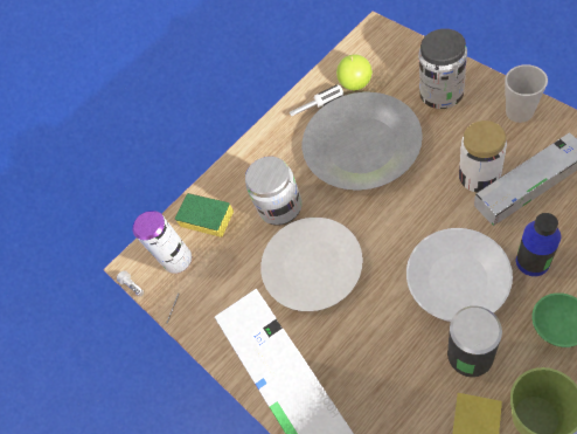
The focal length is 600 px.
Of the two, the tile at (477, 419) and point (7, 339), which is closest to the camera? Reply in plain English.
Comparing how far the tile at (477, 419) and point (7, 339) are from the camera, the nearer is the tile at (477, 419).
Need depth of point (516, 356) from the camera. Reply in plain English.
The distance from the camera to point (516, 356) is 86.2 centimetres.
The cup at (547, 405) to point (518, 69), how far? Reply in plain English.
Between the cup at (547, 405) and point (518, 69), the distance is 54.9 centimetres.
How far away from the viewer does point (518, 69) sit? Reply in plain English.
Measured from the camera, point (518, 69) is 101.6 centimetres away.
